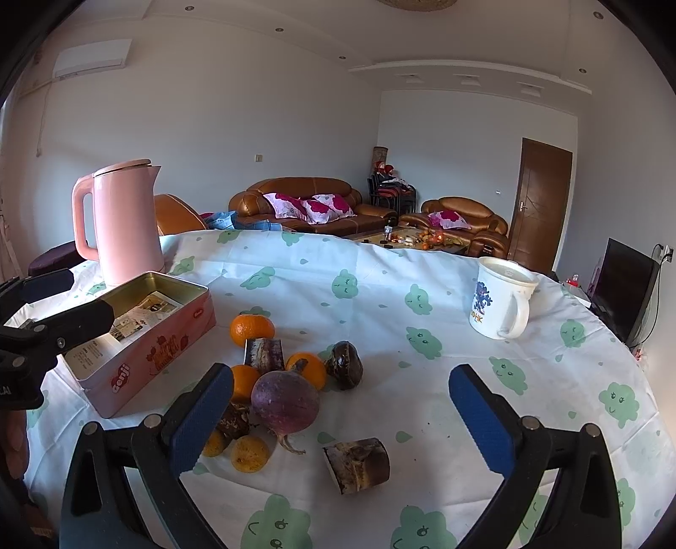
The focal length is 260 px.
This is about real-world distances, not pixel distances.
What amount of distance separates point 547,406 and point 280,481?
276 mm

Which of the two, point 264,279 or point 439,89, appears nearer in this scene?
point 264,279

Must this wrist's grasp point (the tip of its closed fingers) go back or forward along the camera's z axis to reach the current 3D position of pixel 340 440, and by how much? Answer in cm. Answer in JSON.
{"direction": "forward", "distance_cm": 5.0}

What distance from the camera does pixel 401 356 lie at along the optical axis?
279 millimetres

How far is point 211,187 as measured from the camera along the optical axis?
2348 millimetres

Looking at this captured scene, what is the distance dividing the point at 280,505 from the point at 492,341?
32.7cm

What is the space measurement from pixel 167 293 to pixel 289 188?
2.79 m

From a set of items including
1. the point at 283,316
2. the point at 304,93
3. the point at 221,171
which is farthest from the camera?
the point at 304,93

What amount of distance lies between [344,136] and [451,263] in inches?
155.98

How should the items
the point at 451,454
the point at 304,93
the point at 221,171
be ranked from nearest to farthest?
the point at 451,454 → the point at 221,171 → the point at 304,93

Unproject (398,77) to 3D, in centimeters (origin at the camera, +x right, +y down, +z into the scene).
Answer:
(93.6, -349.0, 308.4)

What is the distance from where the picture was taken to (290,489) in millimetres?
136

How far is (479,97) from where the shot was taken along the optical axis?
289.5 centimetres

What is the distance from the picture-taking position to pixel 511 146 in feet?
9.64

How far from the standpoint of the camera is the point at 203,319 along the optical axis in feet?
0.91

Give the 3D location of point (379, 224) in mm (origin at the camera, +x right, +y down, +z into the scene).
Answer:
(490, -858, 3250)

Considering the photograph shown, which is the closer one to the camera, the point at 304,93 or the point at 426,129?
the point at 304,93

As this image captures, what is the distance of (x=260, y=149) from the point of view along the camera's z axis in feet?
8.60

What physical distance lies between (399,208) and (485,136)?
196.0 centimetres

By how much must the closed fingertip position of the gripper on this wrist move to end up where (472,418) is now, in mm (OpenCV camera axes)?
(48, 12, -49)

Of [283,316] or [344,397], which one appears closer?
[344,397]

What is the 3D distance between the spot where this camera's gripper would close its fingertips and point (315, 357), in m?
0.10

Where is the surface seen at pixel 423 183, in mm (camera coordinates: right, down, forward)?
(1404, -1841, 4003)

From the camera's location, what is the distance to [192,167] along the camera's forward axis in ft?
6.83

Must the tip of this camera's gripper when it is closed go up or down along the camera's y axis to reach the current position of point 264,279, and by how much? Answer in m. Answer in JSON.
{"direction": "up", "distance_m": 0.056}

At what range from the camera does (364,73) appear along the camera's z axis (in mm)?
3123

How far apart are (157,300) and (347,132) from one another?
4.16 m
